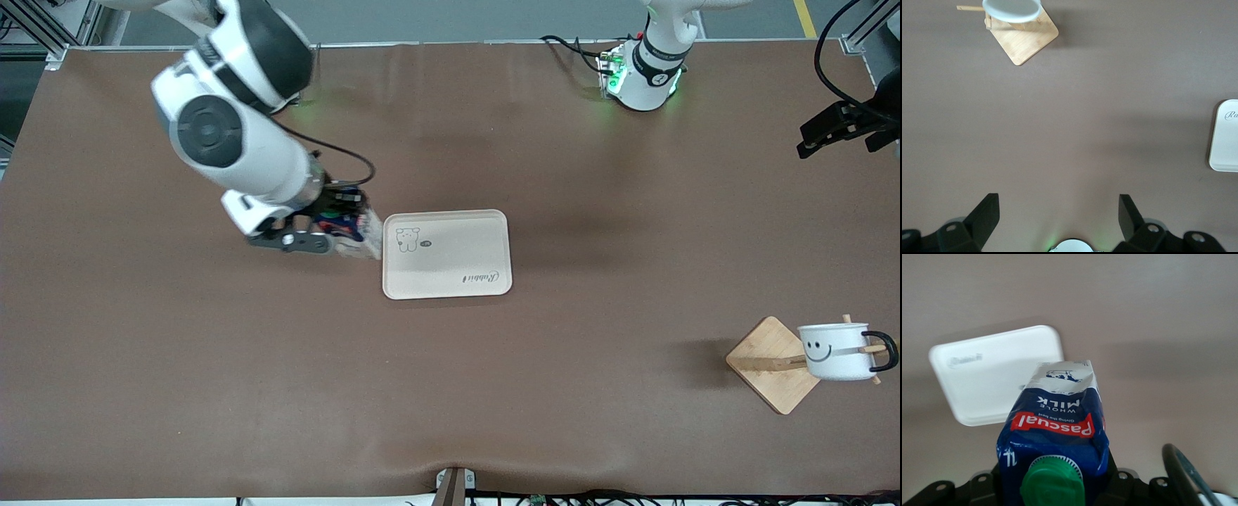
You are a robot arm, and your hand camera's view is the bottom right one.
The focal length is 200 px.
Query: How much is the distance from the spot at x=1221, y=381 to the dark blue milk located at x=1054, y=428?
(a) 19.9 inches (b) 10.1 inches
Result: (a)
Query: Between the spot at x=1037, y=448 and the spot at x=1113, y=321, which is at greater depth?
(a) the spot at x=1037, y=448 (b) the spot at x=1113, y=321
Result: (b)
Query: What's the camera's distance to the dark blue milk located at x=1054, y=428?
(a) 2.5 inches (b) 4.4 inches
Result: (b)
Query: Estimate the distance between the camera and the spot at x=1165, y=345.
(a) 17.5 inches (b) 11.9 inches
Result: (a)
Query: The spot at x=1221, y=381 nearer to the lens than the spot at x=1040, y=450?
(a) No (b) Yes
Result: (a)
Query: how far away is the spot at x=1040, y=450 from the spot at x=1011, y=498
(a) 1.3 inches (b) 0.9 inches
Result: (a)
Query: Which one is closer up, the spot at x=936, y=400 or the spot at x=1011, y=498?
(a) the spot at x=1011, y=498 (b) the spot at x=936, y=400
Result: (a)
